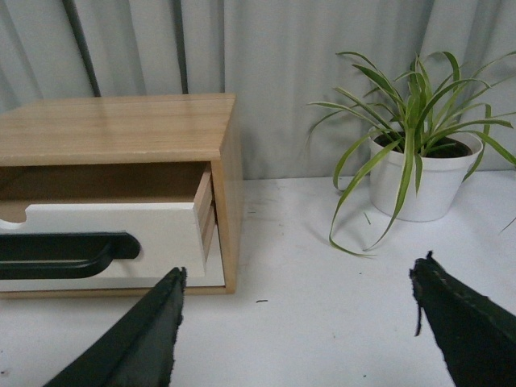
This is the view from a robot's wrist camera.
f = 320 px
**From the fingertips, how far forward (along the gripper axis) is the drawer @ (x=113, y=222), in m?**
0.144

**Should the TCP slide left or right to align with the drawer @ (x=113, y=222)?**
left

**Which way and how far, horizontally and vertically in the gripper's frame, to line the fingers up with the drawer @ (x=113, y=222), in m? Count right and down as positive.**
(-0.129, 0.081)

